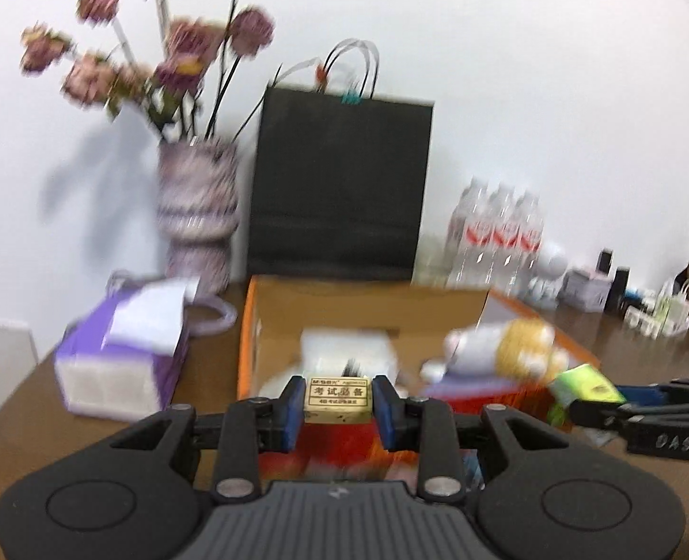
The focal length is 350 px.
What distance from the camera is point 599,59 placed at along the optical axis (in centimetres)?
56.9

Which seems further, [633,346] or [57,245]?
[57,245]

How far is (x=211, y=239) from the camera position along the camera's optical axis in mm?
511

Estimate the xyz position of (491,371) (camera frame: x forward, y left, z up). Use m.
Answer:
(0.313, -0.142, -0.087)

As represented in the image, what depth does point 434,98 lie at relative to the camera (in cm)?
58.0

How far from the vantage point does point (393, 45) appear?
53.7 cm

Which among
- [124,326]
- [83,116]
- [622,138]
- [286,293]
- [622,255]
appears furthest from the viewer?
[622,255]

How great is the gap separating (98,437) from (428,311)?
415 mm

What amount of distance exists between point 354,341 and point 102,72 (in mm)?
437

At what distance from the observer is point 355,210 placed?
0.517 metres

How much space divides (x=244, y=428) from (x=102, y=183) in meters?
0.678

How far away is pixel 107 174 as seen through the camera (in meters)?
0.544

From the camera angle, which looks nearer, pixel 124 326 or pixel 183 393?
pixel 124 326

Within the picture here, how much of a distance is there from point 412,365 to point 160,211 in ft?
1.379

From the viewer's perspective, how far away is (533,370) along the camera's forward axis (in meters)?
0.281

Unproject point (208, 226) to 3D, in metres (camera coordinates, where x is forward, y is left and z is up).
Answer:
(0.488, 0.198, 0.079)

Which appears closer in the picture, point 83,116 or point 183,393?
point 183,393

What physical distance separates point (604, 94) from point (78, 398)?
1.096 m

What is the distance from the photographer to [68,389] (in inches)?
8.98

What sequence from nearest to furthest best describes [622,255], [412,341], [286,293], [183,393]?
[183,393], [286,293], [412,341], [622,255]

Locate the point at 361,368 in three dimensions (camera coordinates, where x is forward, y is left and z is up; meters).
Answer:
(0.303, -0.015, -0.077)

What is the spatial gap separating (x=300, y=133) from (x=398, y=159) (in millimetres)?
148

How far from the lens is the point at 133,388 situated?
0.241 metres
